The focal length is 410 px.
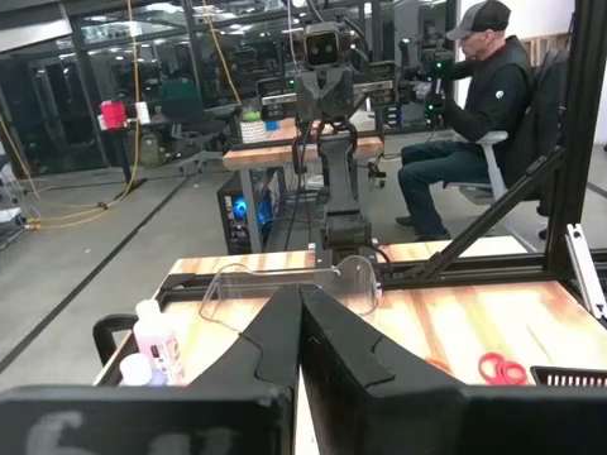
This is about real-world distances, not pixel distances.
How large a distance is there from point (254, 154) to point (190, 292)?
122.8 cm

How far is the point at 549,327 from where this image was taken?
2.111ft

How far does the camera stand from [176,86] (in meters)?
4.056

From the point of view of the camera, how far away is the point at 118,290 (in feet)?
8.219

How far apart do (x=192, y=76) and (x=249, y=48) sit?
704 millimetres

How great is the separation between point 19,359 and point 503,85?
8.756 ft

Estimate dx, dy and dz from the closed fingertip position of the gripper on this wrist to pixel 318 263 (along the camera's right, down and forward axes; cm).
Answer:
(2.7, 5.2, 71.3)

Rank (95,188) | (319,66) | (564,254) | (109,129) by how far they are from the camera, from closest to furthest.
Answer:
(319,66) → (564,254) → (109,129) → (95,188)

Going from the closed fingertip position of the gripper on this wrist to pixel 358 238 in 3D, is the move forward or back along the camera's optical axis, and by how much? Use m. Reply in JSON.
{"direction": "forward", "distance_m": 0.629}

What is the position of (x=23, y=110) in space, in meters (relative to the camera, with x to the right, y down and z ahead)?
(-3.334, -1.398, 4.566)

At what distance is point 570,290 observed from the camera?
72.5 centimetres

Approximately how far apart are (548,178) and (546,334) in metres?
0.244

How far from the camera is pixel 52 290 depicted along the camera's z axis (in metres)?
2.597

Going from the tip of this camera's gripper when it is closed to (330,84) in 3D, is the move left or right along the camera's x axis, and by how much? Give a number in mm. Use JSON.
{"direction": "right", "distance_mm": 33}

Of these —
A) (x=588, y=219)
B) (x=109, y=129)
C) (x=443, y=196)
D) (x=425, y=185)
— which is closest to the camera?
(x=425, y=185)

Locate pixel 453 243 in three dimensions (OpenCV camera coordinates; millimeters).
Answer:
(264, 28, 755)

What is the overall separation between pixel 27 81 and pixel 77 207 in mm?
1783

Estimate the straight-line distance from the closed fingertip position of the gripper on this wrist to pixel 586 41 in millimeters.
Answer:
695

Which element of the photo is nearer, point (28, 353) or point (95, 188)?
point (28, 353)

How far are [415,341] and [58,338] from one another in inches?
83.92

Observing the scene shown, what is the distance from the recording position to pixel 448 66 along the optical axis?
72.70 inches

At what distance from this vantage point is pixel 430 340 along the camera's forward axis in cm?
64.0

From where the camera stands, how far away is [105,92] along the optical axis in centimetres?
453.5

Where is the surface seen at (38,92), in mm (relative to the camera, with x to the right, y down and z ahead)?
(-3096, -1579, 4503)

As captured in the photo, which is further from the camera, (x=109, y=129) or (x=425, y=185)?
(x=109, y=129)

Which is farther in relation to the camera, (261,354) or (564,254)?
(564,254)

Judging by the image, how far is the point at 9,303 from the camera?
249.4cm
